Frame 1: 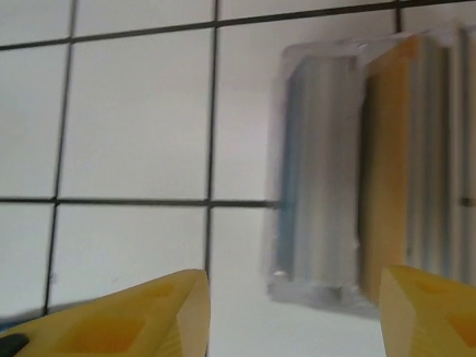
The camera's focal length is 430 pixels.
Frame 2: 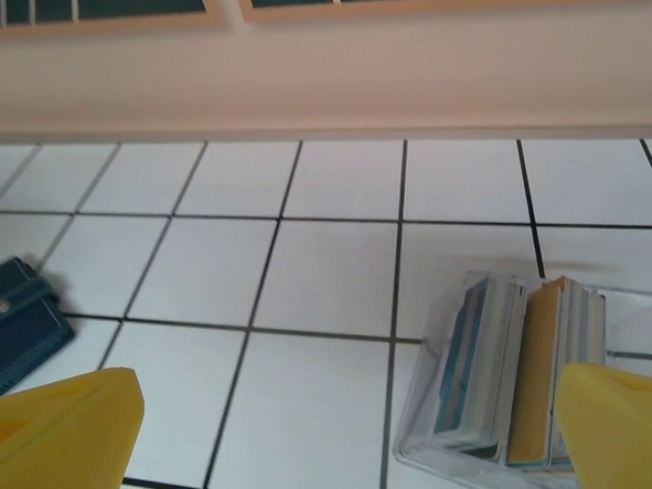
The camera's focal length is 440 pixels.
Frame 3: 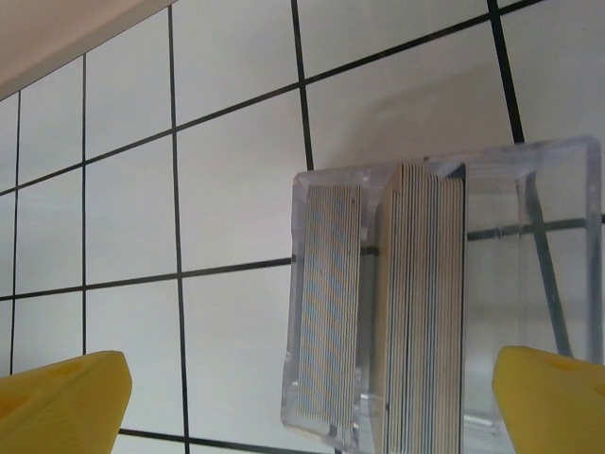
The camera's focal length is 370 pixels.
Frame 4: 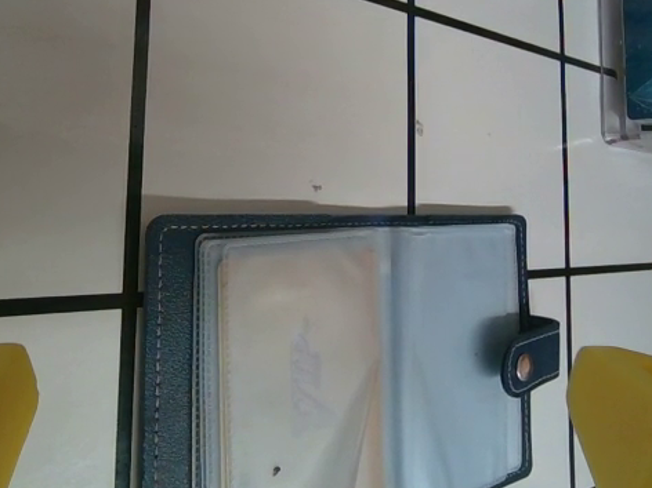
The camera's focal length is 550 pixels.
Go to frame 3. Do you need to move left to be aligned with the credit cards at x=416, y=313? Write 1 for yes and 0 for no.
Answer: 0
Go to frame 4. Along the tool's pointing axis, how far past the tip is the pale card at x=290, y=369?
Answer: 0.043 m
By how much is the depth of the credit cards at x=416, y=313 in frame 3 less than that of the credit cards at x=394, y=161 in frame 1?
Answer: 0.029 m
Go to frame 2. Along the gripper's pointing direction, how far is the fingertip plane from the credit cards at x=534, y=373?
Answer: 0.082 m
